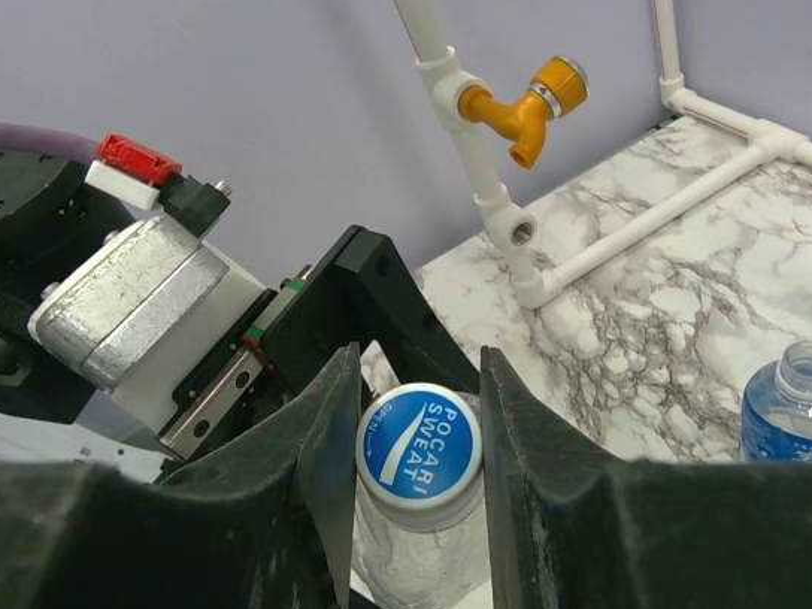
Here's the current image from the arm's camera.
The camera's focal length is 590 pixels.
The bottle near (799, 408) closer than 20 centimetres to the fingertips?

No

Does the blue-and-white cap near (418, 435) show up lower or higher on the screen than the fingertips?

Lower

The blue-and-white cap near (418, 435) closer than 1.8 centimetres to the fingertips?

No

